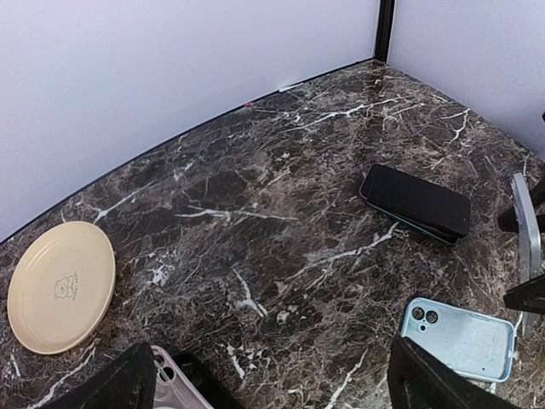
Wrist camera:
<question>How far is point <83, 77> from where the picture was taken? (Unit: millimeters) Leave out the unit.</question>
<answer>368</answer>
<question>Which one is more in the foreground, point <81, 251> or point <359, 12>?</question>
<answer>point <81, 251></answer>
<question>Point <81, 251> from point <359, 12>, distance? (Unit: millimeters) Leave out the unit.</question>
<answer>788</answer>
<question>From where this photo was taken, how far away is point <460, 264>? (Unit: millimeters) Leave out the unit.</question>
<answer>316</answer>
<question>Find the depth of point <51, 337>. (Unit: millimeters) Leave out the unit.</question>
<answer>283</answer>
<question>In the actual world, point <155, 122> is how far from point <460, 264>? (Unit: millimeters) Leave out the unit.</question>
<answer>541</answer>
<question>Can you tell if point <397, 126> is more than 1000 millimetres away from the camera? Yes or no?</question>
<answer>No.</answer>
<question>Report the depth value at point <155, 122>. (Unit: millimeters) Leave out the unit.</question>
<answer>499</answer>
